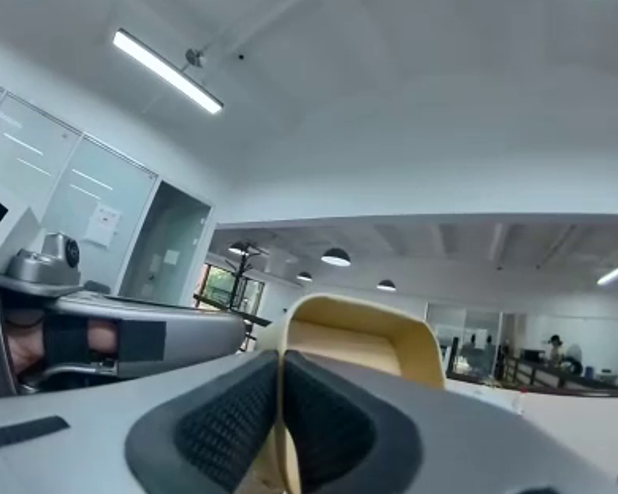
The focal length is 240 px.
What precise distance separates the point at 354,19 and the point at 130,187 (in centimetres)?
305.4

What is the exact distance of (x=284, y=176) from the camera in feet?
9.743

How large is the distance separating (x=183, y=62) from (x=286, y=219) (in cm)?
233.9

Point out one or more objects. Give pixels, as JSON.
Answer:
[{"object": "container", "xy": [357, 345]}]

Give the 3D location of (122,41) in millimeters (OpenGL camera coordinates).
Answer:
(-1456, 1672, -1206)

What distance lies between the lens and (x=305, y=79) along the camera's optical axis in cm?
247.0

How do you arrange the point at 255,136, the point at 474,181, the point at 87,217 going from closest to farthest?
1. the point at 474,181
2. the point at 87,217
3. the point at 255,136

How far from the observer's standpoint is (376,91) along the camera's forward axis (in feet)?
8.015

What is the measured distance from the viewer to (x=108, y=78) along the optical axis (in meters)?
2.019

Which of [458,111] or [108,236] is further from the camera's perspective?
[108,236]

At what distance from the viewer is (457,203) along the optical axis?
1.709 m

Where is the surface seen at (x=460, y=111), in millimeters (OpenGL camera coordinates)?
(1447, 1242, -1900)

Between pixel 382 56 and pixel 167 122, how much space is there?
2829mm

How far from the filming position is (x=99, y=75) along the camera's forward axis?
6.314ft

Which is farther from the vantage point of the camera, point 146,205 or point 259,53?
point 146,205

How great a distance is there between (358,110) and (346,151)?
61.8cm

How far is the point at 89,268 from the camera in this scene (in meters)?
2.056

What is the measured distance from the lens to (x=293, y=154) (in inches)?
118.33
